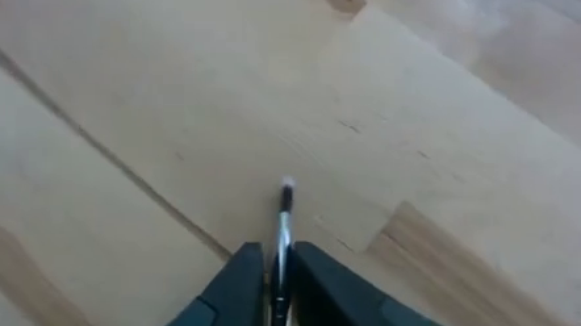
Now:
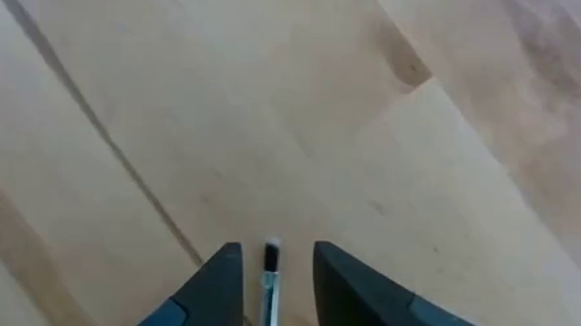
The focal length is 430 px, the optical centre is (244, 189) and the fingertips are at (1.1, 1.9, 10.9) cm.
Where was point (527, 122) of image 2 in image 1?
[470, 22]
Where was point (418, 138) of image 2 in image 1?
[373, 58]
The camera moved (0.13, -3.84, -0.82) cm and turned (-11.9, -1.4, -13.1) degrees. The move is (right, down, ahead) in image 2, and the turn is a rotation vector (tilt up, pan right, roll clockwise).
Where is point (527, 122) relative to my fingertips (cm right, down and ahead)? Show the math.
In image 1: (470, 22)
Lens distortion: small
With the camera's turn undone = (470, 22) rotated by (11.9, 1.4, 13.1) degrees = (553, -28)
Parallax in y = -28 − 122 = -150 px
Pixels from centre = -28 − 189 = -217 px
Depth = (focal length × move down − pixels from centre × move ahead) / parallax = (430 × (-3.84) − (-217) × (-0.82)) / (-150) = (-1651.2 − 177.94) / (-150) = -1829.14 / (-150) = 12.2 cm
Right of the camera = (x − centre x) × depth / focal length = (527 − 244) × 12.2 / 430 = 8.0 cm
Down from the camera = (y − centre y) × depth / focal length = (122 − 189) × 12.2 / 430 = -1.9 cm
Offset = (right, down, depth) − fingertips = (8.0, -1.9, 12.2) − (1.1, 1.9, 10.9) = (6.9, -3.8, 1.3) cm
Would closing now pinch that exact spot? no
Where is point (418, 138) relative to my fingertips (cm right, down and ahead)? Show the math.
In image 1: (373, 58)
Lens distortion: small
With the camera's turn undone = (373, 58) rotated by (11.9, 1.4, 13.1) degrees = (435, -10)
Parallax in y = -10 − 138 = -148 px
Pixels from centre = -10 − 189 = -199 px
Depth = (focal length × move down − pixels from centre × move ahead) / parallax = (430 × (-3.84) − (-199) × (-0.82)) / (-148) = (-1651.2 − 163.18) / (-148) = -1814.38 / (-148) = 12.3 cm
Right of the camera = (x − centre x) × depth / focal length = (418 − 244) × 12.3 / 430 = 5.0 cm
Down from the camera = (y − centre y) × depth / focal length = (138 − 189) × 12.3 / 430 = -1.5 cm
Offset = (right, down, depth) − fingertips = (5.0, -1.5, 12.3) − (1.1, 1.9, 10.9) = (3.9, -3.4, 1.4) cm
Would closing now pinch that exact spot? no
